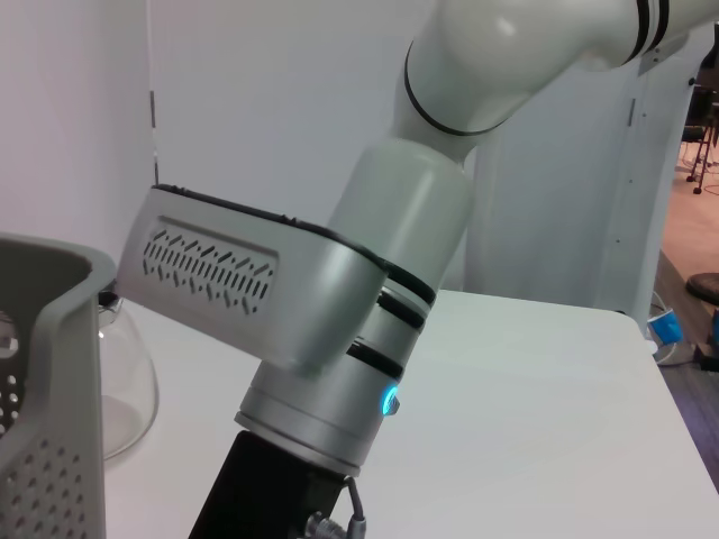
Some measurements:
Query: Is it point (167, 121) or point (148, 384) that's farther from the camera?
(A) point (167, 121)
(B) point (148, 384)
Result: A
Query: Is point (75, 320) in excess of 20 cm from the lens?
(A) No
(B) Yes
Result: B
Query: Judging by depth only, is point (82, 434) nearer to the viewer than point (522, 270)?
(A) Yes
(B) No
Result: A
Query: How far off is point (544, 377) from whoever took this picture?
(A) 407.6 cm
(B) 218.6 cm
(C) 117.2 cm
(D) 62.9 cm
Result: D
Query: Tell me the distance from the viewpoint to point (452, 413).
(A) 56.3 cm
(B) 112.5 cm
(C) 79.6 cm
(D) 159.1 cm
Result: A
Query: Can you estimate how far point (82, 434) is from point (75, 320)?
(A) 5.6 cm
(B) 2.7 cm
Result: A
